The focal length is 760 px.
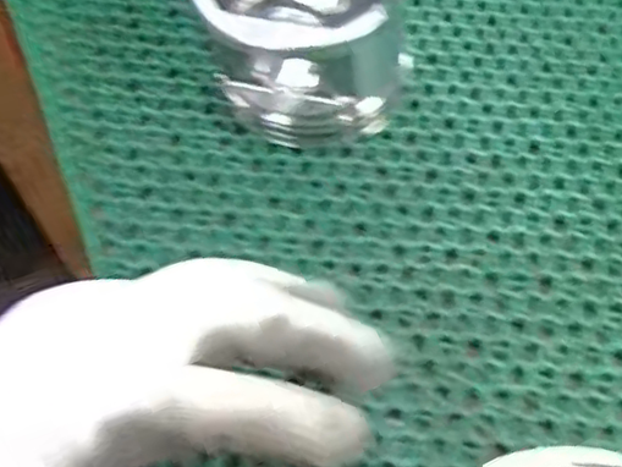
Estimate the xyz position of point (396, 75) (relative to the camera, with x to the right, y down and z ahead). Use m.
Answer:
(0.043, -0.079, 0.374)

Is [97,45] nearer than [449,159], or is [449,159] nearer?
[449,159]

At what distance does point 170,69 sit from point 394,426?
0.701 ft

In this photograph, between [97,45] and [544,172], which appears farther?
[97,45]

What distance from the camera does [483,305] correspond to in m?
0.324

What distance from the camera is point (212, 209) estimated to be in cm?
36.3

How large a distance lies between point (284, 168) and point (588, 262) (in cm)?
14.7

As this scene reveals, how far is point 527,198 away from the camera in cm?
34.5

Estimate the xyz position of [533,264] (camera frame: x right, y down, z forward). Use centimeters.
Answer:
(9.9, 1.4, 33.0)

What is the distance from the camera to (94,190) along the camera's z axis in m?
0.375

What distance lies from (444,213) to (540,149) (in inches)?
2.33

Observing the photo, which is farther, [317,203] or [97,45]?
[97,45]

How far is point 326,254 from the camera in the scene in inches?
13.56

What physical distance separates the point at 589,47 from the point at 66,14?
0.930 feet

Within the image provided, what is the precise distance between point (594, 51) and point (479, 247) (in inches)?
5.19

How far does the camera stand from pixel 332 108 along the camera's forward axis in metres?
0.348

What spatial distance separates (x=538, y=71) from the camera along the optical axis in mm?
379

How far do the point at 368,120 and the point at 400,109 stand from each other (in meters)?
0.020

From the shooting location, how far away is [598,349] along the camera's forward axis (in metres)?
0.308

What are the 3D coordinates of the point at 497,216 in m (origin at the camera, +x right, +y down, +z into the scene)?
(0.086, -0.008, 0.342)

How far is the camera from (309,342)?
0.743 feet
